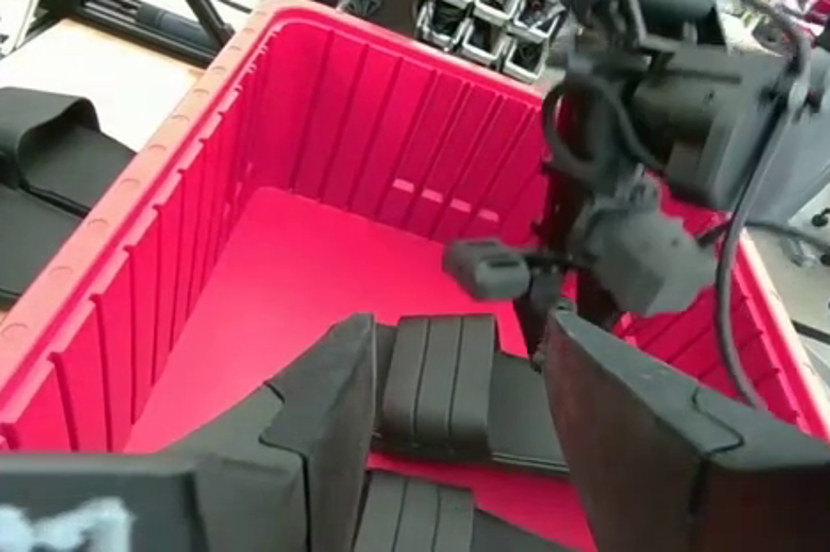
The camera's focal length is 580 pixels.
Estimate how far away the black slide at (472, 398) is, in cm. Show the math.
Real span ≈ 10.5 cm
Edges: (470, 461), (477, 315)
Span in pixels = √((477 − 470)² + (461 − 315)²) = 146 px
Distance from the camera = focal length × real span ÷ span in pixels = 580 × 10.5 ÷ 146 = 41.7 cm
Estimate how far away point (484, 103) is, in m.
0.54
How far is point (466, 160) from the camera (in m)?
0.57
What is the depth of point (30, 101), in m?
0.50
